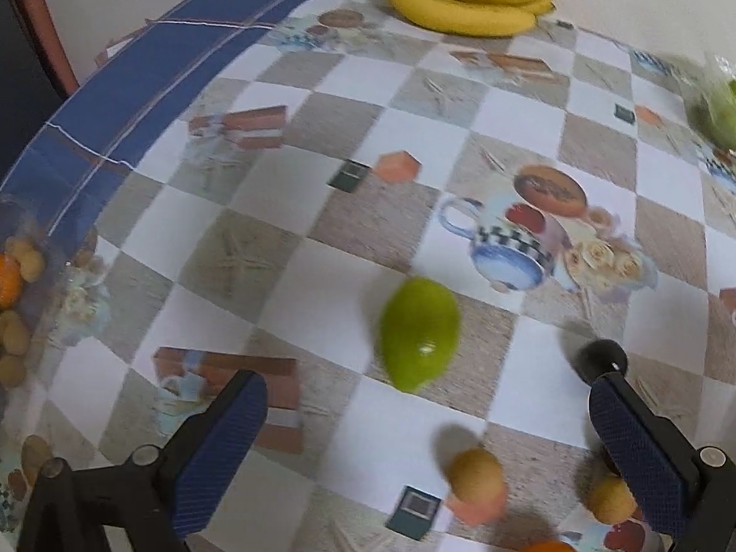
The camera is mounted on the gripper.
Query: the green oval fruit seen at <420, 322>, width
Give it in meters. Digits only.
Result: 0.037
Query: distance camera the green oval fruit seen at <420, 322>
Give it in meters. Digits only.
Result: 0.171
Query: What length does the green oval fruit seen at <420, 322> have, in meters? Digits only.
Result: 0.052
